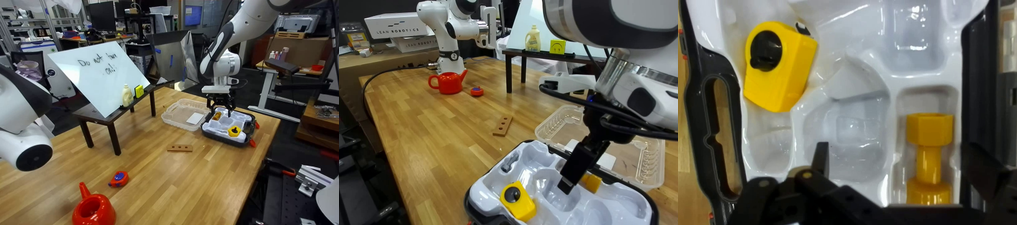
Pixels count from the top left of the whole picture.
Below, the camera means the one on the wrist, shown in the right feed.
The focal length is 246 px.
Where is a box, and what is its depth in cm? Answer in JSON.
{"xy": [981, 83], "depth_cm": 16.1}
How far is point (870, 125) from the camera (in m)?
0.186
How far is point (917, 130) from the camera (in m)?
0.151
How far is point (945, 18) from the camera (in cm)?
15.1
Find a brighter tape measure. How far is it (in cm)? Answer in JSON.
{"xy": [792, 70], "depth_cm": 16.4}
